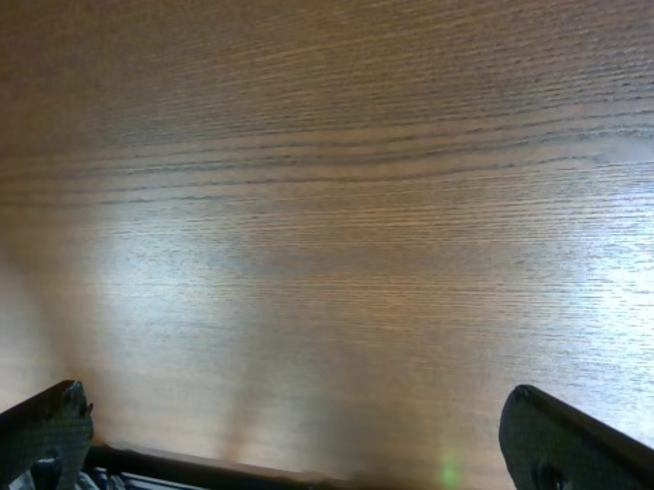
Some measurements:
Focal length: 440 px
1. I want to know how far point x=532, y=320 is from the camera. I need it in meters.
Roughly 0.261 meters from the viewpoint.
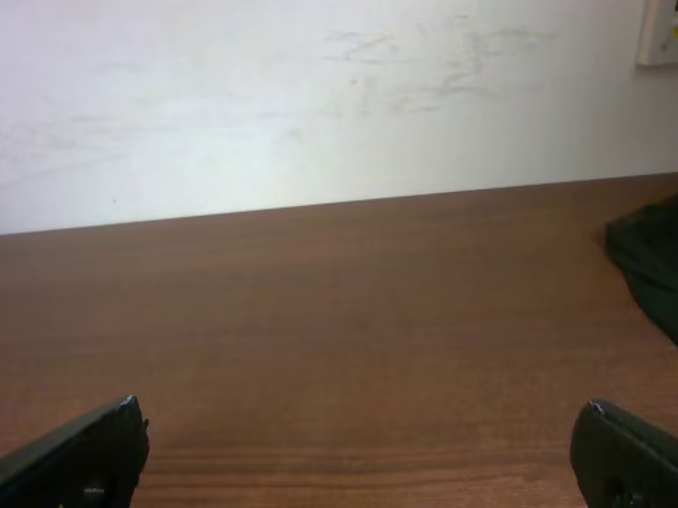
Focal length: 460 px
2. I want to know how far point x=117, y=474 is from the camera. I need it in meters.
Roughly 0.086 meters from the viewpoint.
